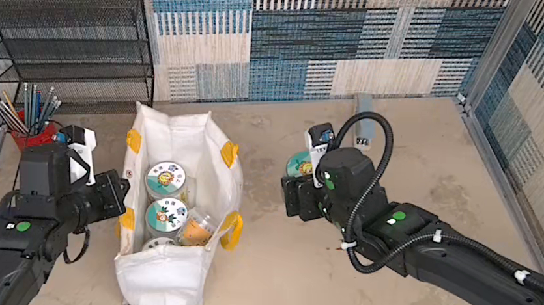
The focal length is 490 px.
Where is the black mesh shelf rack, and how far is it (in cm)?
(27, 25), 109.0 cm
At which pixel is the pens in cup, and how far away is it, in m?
(37, 114), 1.066 m
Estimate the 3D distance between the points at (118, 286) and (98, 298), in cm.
14.4
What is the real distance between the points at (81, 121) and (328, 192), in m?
0.73
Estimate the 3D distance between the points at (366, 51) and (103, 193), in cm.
75.0
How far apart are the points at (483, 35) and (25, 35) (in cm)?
103.4
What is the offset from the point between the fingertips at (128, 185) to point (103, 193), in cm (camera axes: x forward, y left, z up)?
-10.1, 1.9, -0.6
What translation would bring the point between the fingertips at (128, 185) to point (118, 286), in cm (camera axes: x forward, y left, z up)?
-1.3, 1.5, -16.5
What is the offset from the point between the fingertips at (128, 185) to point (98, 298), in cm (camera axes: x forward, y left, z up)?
10.5, 7.6, -21.9
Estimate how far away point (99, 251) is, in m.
0.73
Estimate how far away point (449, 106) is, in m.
1.24
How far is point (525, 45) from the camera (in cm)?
105.6
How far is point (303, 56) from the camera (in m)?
1.17
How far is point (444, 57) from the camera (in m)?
1.18
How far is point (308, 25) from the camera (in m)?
1.10
